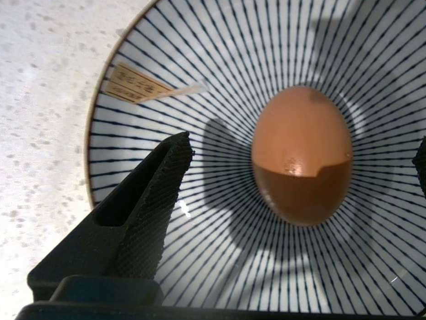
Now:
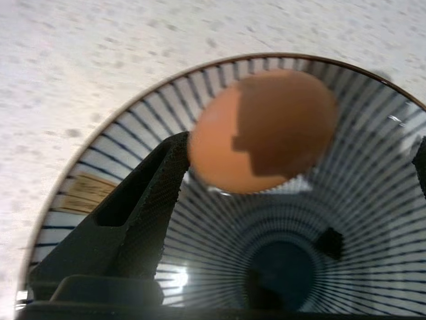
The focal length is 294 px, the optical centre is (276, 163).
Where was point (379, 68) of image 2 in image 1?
out of view
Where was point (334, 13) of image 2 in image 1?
out of view
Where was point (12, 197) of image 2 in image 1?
[69, 90]
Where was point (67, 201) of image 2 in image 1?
[111, 87]
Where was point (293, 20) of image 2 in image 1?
out of view
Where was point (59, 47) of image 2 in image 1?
out of view
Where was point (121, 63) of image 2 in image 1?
out of view
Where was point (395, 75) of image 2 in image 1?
out of view
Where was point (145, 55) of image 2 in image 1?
out of view
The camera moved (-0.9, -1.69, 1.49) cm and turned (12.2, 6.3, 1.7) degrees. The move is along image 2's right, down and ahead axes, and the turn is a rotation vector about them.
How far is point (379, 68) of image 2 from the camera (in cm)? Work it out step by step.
In image 1: out of view, so can't triangulate
Estimated depth ≈ 15.2 cm
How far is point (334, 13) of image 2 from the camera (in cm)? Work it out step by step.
In image 1: out of view, so can't triangulate
Estimated depth ≈ 14.7 cm
